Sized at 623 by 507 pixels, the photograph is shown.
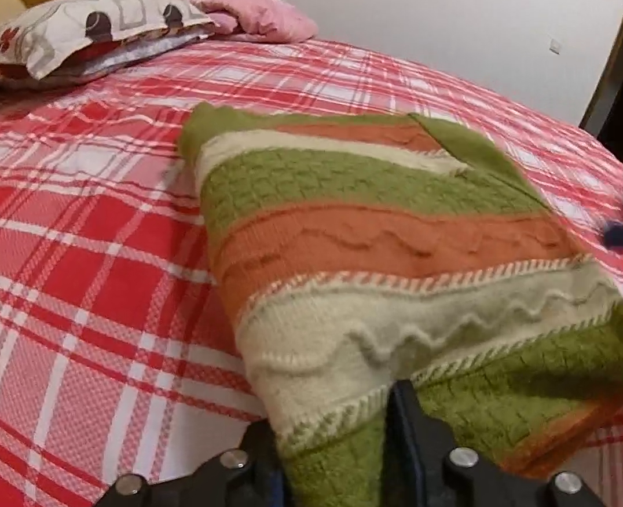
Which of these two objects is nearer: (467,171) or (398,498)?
(398,498)

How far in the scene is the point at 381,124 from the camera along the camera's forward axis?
0.794 feet

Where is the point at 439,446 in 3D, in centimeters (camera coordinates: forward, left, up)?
(7.3, -3.1, -4.7)

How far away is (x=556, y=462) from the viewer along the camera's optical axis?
10.5cm

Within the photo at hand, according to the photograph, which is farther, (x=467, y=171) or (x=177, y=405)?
(x=467, y=171)

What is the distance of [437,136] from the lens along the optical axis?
0.788 ft

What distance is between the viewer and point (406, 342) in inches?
4.09

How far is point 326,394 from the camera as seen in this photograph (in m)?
0.09

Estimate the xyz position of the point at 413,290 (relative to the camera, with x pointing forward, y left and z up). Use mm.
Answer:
(113, -34, -12)

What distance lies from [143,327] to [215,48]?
727mm

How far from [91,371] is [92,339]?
0.58 inches

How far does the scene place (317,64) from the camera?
2.133ft

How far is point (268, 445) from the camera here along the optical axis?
0.08 meters

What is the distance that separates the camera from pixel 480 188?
183mm

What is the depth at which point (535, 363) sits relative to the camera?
0.362ft

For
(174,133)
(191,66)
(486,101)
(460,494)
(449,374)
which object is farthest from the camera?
(486,101)

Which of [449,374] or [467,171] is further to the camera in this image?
[467,171]

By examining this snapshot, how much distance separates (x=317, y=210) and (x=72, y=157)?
0.743 feet

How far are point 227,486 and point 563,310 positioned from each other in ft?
0.48

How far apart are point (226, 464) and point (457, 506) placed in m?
0.05

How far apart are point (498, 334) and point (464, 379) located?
2.4 centimetres

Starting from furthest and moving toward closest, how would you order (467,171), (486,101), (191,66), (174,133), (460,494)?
1. (486,101)
2. (191,66)
3. (174,133)
4. (467,171)
5. (460,494)

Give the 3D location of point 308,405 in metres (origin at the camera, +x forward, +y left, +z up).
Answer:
(0.082, 0.001, -0.038)
